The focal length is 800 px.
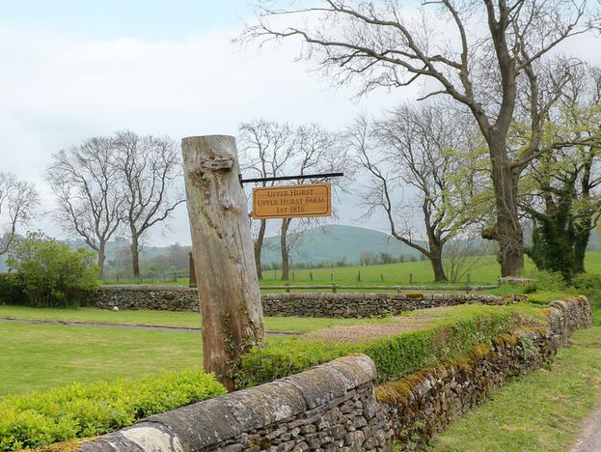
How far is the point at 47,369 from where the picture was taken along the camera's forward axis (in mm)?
11351

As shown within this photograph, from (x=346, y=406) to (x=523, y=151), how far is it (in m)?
24.3

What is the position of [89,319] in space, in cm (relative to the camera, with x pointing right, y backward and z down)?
(-659, -2413, 293)

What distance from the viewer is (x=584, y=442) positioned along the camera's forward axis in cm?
1071

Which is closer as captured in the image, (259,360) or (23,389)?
(259,360)

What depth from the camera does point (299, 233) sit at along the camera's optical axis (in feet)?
212

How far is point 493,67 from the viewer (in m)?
40.4

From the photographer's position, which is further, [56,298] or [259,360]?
[56,298]

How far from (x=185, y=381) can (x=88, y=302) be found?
25.9 m

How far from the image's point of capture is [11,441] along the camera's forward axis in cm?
445

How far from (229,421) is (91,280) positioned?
26023mm

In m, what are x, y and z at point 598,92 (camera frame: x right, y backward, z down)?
(18.21, -55.45, -8.35)

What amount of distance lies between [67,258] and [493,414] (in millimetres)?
21844

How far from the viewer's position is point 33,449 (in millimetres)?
4316

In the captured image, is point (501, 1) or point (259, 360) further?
point (501, 1)

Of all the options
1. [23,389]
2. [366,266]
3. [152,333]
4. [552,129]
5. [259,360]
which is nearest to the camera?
[259,360]

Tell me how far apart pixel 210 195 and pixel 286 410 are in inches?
92.1

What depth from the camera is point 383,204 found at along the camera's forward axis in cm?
6415

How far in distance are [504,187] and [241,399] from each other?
24865mm

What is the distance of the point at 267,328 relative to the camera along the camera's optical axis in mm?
19784

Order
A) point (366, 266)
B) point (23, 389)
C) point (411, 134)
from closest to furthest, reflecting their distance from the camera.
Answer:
point (23, 389) < point (411, 134) < point (366, 266)

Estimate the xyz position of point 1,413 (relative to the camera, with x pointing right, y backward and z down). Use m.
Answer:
(-1.86, -4.70, 1.18)

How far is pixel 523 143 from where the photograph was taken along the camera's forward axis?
127 ft
